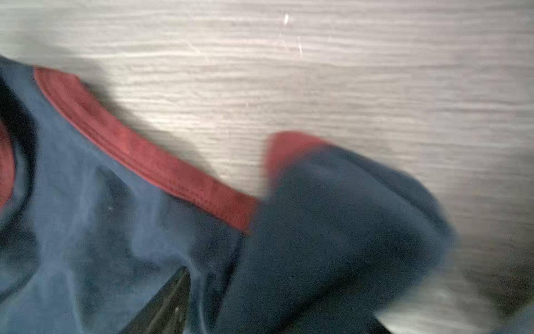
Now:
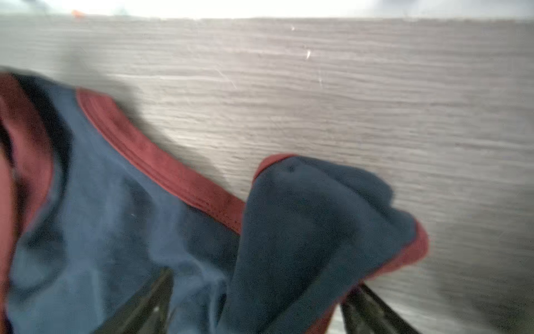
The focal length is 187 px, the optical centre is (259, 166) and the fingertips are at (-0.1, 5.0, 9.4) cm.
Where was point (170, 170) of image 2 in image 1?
[148, 157]
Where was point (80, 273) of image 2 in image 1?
[53, 275]
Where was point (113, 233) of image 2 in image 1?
[88, 229]
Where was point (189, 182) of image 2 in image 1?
[170, 169]
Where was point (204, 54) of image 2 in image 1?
[172, 25]
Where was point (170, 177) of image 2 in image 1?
[149, 165]
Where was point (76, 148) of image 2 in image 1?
[39, 137]
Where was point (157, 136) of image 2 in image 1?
[127, 120]
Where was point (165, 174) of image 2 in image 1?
[143, 162]
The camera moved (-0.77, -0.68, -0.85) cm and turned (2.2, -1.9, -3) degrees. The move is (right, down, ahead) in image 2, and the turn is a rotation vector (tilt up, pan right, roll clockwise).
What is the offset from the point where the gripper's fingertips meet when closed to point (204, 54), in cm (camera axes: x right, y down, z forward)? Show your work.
Match in image 1: (172, 25)
Lens distortion: small
With the camera's turn undone = (172, 25) rotated by (-2.2, 1.9, 3) degrees = (189, 34)
Shift in y = 34 - 54 = -20 px
Pixels from centre = 34 - 166 = -132 px
Depth = (focal length × move down - pixels from centre × move ahead) / shift = (187 × (-0.68) - (-132) × (-0.85)) / (-20) = (-127.16 - 112.2) / (-20) = -239.36 / (-20) = 12.0 cm
Right of the camera ≈ -3.5 cm
Down from the camera ≈ -6.8 cm
Offset = (right, down, depth) - fingertips = (-3.5, -6.8, 12.0) - (-0.1, 5.0, 9.4) = (-3.4, -11.8, 2.6) cm
Between the fingers? no
